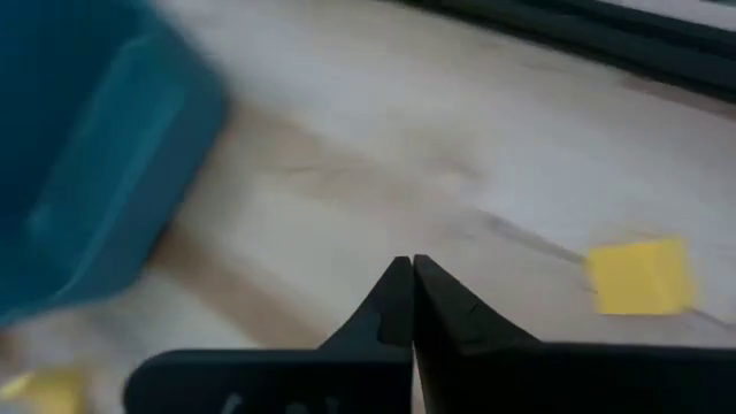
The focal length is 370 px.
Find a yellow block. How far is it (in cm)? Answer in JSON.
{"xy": [641, 276], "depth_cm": 17.3}
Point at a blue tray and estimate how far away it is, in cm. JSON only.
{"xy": [93, 173], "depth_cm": 28.3}
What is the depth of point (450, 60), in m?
0.221
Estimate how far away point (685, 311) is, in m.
0.170
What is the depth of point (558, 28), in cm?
19.7
